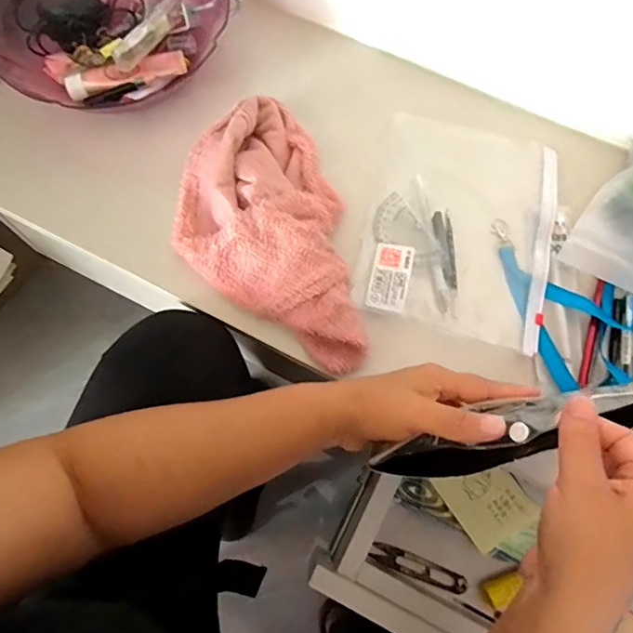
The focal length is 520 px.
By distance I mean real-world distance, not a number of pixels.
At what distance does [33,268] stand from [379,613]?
0.918 metres

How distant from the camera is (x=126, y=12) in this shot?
60.5 centimetres

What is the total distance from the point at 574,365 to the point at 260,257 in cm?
29.9

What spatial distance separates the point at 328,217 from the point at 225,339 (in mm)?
154

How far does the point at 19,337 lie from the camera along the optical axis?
3.407 feet

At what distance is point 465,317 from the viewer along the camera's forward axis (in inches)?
19.25

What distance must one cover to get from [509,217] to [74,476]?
44.8cm

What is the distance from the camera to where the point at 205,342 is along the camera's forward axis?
0.499 m

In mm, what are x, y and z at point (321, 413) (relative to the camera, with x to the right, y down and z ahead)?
(3, 68, 364)

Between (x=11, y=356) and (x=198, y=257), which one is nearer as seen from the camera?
(x=198, y=257)

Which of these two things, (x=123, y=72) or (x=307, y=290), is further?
(x=123, y=72)

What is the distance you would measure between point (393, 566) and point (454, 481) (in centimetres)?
12.9

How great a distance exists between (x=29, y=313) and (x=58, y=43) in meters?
0.602

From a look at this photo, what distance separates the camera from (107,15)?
1.993 ft

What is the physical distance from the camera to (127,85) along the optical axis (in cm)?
56.1

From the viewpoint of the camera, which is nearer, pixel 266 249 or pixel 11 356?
pixel 266 249

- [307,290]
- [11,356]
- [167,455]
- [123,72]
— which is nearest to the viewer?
[167,455]

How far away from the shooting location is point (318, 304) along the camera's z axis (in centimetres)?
46.2

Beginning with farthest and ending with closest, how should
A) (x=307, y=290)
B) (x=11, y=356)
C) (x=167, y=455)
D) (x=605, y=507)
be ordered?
(x=11, y=356), (x=307, y=290), (x=167, y=455), (x=605, y=507)

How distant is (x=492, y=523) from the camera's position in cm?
48.5

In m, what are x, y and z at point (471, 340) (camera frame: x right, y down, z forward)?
(0.144, 0.023, 0.483)

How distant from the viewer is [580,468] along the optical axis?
29.2 cm

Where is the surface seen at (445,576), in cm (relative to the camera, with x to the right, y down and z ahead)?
(13.8, 27.8, 54.7)
